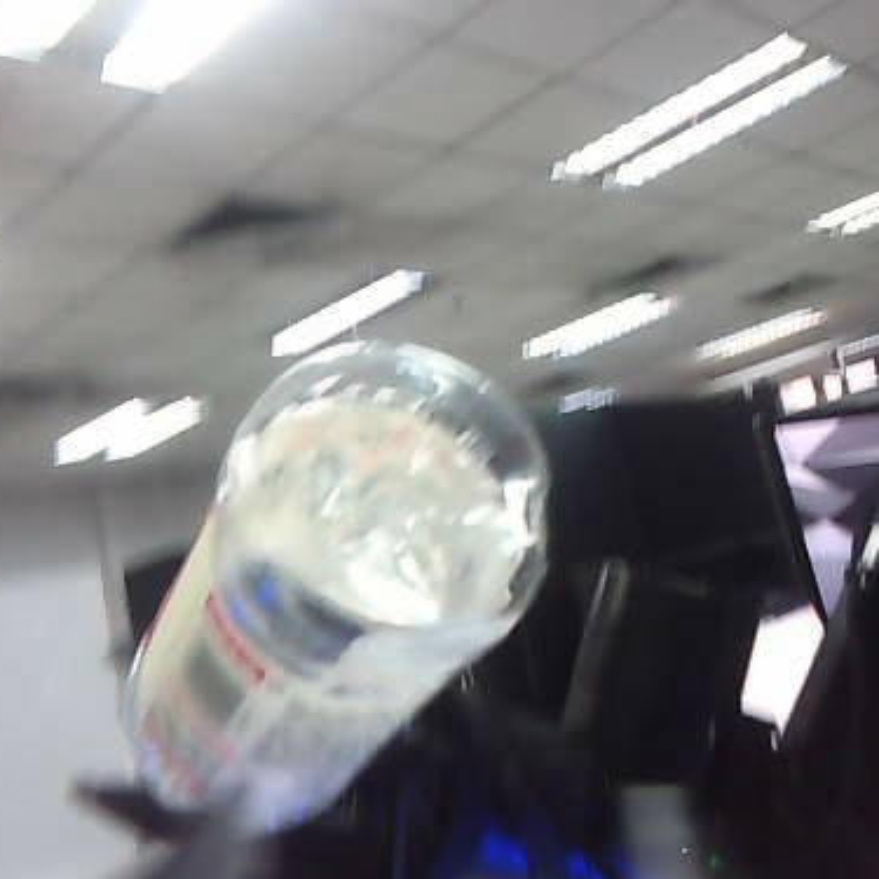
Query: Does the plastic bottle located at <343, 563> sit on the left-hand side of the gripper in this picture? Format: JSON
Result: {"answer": true}
